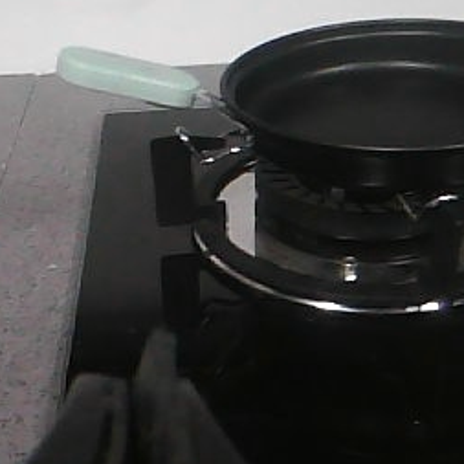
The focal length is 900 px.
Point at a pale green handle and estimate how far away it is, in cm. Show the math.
Position in the image: (114, 74)
Edge pixels: (57, 60), (196, 92)
Span in pixels = sqrt((196 - 57)**2 + (92 - 60)**2) = 143 px
Actual span ~ 6.3 cm
Distance from the camera = focal length * actual span / span in pixels = 900 * 6.3 / 143 = 39.7 cm
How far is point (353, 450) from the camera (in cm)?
33.6
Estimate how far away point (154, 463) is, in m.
0.10
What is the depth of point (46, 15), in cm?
71.4
